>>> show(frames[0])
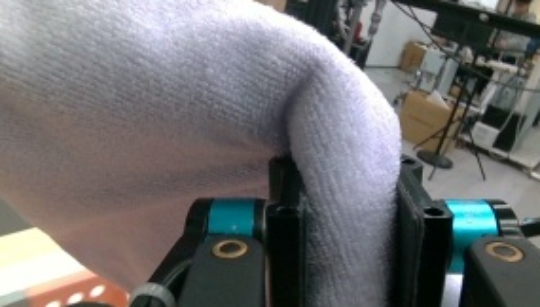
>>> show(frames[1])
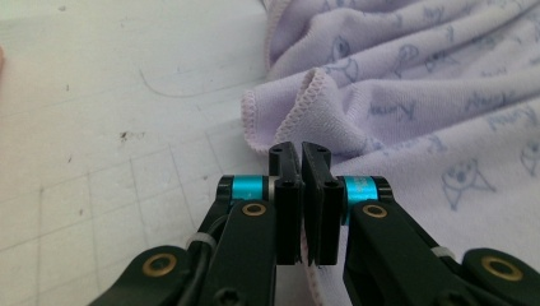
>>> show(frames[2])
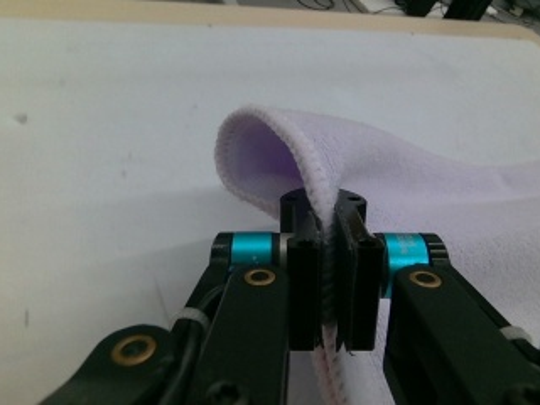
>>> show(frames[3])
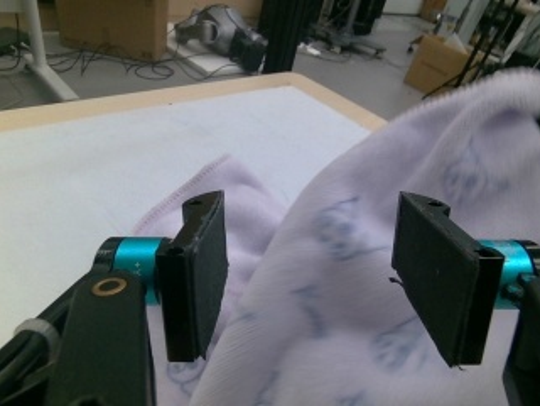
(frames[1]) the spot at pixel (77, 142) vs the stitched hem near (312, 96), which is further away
I'd go with the spot at pixel (77, 142).

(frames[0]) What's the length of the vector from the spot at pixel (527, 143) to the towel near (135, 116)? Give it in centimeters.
Estimated: 445 centimetres.

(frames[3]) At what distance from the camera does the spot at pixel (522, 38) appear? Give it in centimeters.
Depth: 274 centimetres.

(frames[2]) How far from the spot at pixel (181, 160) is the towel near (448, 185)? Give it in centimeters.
Best guess: 15 centimetres.

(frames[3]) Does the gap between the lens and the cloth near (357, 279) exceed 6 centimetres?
Yes

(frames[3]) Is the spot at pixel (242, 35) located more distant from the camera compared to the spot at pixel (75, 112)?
Yes

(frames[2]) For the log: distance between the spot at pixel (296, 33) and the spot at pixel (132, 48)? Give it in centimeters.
The distance is about 13 centimetres.

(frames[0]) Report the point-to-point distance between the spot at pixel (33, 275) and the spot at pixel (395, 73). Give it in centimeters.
Looks like 525 centimetres.

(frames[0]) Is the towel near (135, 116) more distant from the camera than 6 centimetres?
Yes

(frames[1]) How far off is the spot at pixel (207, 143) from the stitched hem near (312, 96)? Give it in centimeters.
~7 centimetres

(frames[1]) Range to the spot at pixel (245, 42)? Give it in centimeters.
Close to 20 centimetres.

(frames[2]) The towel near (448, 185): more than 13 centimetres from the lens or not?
Yes

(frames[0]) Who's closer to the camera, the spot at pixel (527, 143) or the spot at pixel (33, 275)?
The spot at pixel (33, 275).

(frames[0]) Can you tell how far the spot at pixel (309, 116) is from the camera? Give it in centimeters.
I'd estimate 8 centimetres.

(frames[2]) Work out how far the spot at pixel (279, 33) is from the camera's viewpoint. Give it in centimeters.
Around 29 centimetres.

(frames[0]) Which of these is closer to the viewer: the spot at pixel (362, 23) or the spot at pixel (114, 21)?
the spot at pixel (114, 21)

